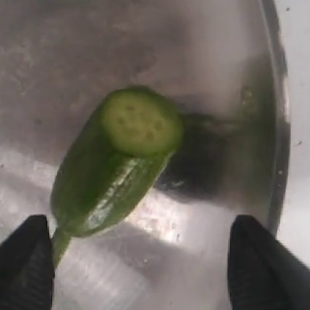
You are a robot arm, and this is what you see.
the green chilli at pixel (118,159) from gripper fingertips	2.7 cm
